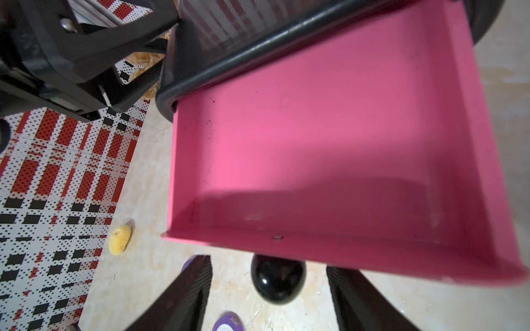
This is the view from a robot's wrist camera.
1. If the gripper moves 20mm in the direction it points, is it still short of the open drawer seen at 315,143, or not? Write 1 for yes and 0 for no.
1
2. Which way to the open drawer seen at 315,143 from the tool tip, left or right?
right
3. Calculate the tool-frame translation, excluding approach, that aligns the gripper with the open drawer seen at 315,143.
right by 29mm, then up by 48mm
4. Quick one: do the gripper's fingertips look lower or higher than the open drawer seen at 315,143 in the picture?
lower
